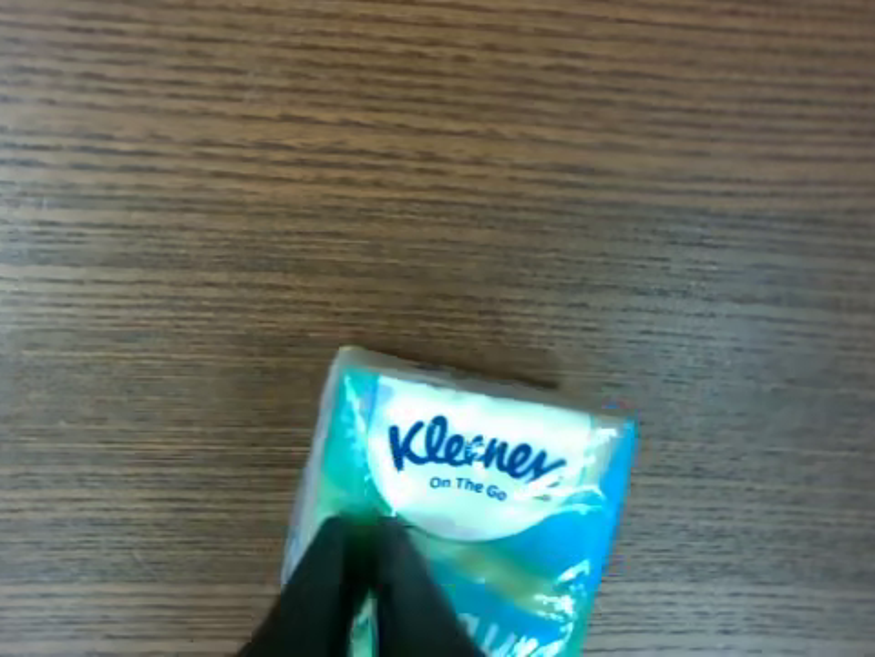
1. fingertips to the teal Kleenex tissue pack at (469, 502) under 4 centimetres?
yes
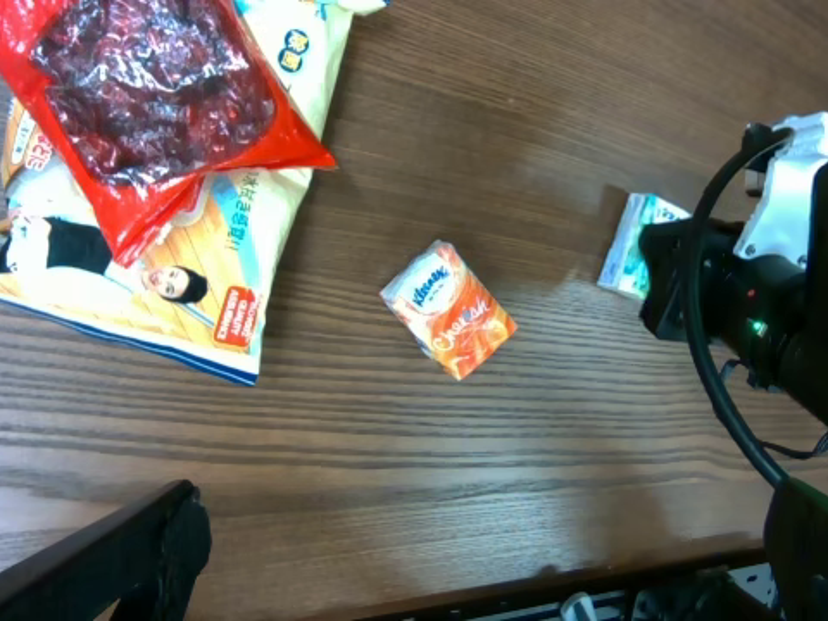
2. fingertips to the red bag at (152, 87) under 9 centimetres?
no
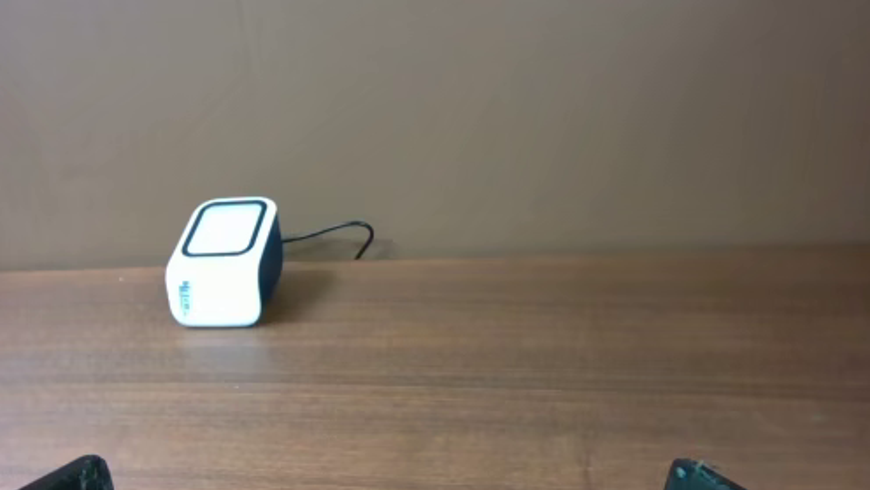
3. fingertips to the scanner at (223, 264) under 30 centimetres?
no
